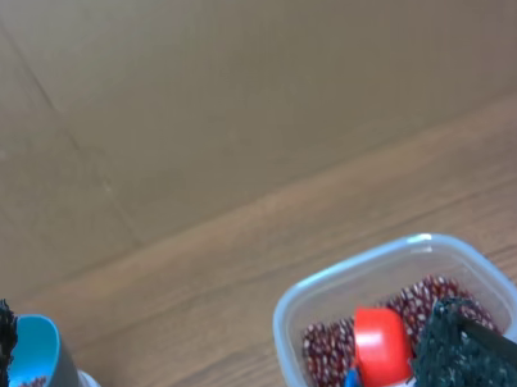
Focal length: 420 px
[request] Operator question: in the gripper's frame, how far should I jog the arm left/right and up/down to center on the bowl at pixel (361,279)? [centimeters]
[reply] It's 11.1 cm right and 14.7 cm down.
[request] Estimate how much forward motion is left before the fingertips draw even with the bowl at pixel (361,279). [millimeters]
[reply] Roughly 200 mm ahead of the tips.
